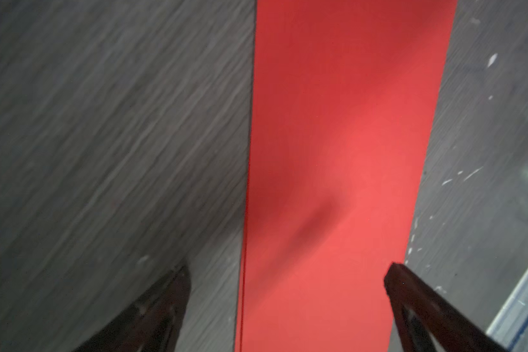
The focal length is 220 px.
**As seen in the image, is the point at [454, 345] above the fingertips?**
No.

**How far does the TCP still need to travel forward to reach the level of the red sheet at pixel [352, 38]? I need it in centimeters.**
5.3 centimeters.

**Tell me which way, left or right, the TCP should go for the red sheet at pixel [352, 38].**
Hmm, right.

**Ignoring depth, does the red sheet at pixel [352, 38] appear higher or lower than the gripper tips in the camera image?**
In the camera image, the red sheet at pixel [352, 38] appears higher than the gripper tips.

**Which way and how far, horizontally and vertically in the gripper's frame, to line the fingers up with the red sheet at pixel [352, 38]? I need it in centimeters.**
Go 3.3 centimeters to the right and 8.9 centimeters up.

